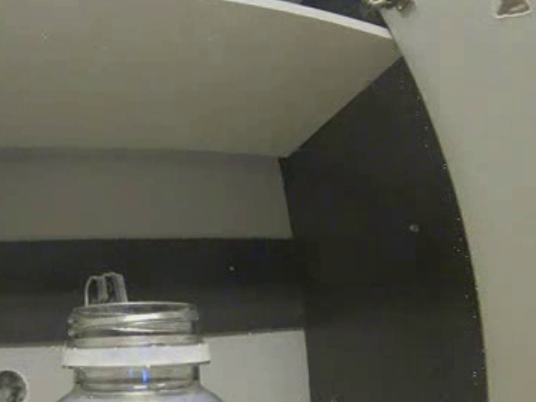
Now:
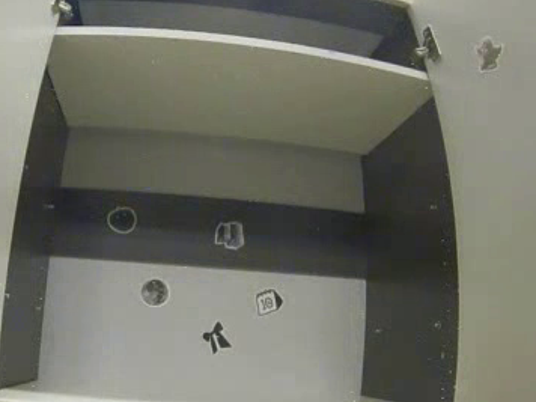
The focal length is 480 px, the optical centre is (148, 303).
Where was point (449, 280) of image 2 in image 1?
[459, 346]
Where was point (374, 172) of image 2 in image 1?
[298, 180]
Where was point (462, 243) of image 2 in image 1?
[485, 290]
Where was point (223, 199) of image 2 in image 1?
[93, 240]
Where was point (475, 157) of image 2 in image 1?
[497, 151]
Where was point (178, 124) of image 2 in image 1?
[17, 134]
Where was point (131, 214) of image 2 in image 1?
out of view
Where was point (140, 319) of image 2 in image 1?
out of view
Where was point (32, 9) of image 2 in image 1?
out of view
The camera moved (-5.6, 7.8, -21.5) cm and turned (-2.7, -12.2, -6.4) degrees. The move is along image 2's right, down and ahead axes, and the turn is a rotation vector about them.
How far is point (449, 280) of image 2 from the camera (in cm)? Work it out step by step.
Match in image 1: (459, 346)
Lens distortion: too large to triangulate
Estimated depth ≈ 45.5 cm
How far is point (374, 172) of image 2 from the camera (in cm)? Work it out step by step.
Match in image 1: (298, 180)
Lens distortion: too large to triangulate
Estimated depth ≈ 65.3 cm
